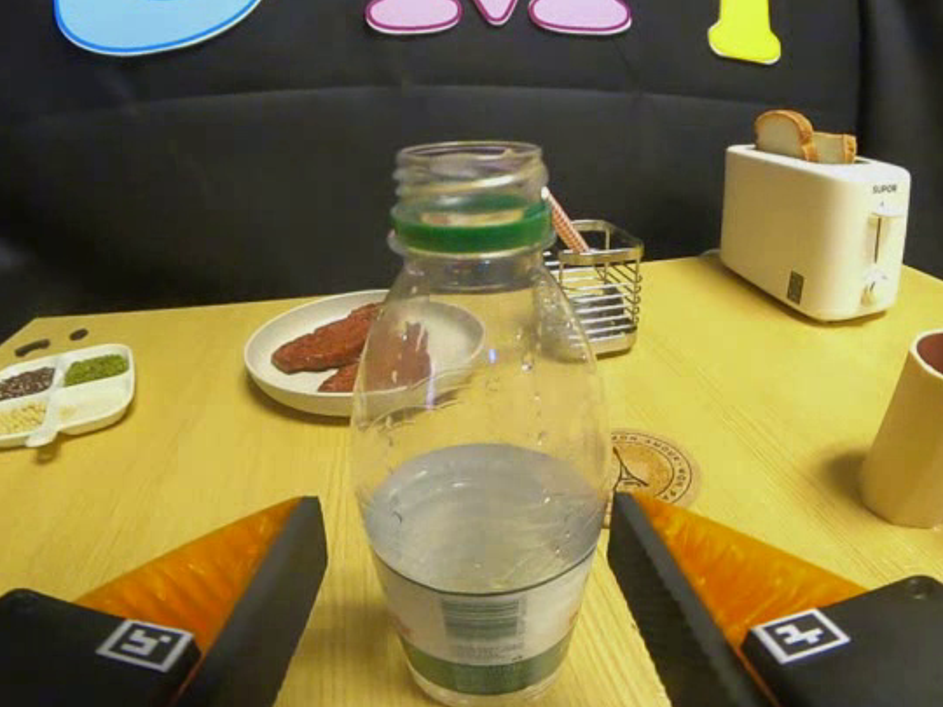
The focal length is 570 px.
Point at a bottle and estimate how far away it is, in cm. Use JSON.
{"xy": [477, 411], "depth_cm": 10.4}
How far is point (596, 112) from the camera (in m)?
0.68
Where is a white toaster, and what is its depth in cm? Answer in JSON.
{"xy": [811, 213], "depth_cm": 45.4}
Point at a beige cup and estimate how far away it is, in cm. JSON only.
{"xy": [903, 472], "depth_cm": 20.6}
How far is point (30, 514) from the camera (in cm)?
23.7
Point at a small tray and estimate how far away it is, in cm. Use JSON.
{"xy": [58, 411], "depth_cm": 34.1}
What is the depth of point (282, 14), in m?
0.55
